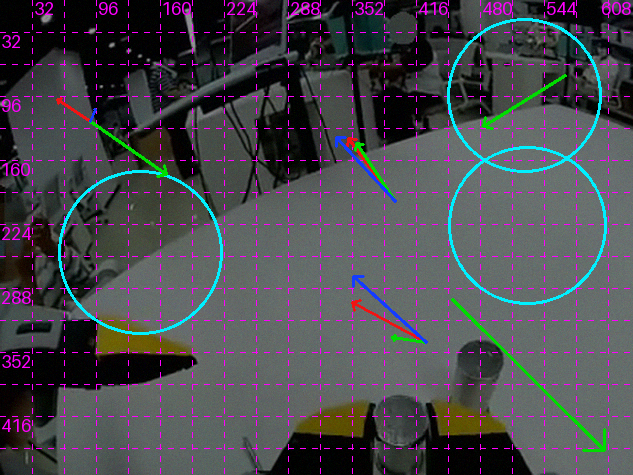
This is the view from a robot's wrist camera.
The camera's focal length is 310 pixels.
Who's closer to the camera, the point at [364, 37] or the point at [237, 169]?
the point at [364, 37]
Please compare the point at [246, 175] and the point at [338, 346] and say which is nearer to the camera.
the point at [338, 346]
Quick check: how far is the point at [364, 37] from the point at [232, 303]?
approx. 1.56 m
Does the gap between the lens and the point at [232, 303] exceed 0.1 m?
yes
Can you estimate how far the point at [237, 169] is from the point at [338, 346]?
approx. 1.78 m
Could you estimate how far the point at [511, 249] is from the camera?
approx. 0.24 m
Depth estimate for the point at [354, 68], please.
approx. 1.49 m
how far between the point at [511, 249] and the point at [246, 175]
approx. 1.79 m
